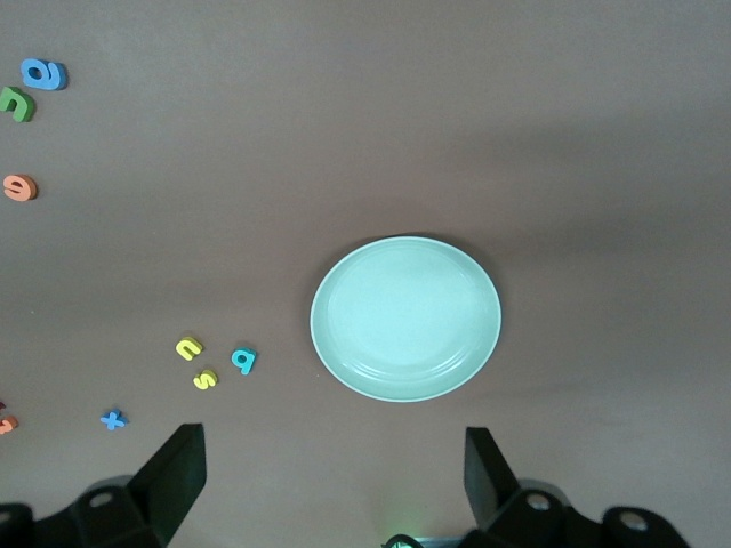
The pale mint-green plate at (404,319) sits 13 inches from the gripper's fingertips.
